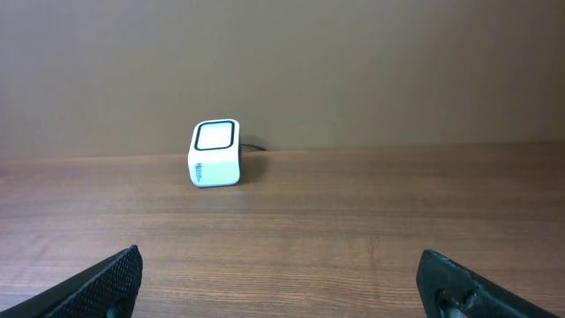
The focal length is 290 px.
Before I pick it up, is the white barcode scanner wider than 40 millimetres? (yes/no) yes
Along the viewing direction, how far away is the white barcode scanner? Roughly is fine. approximately 505 millimetres
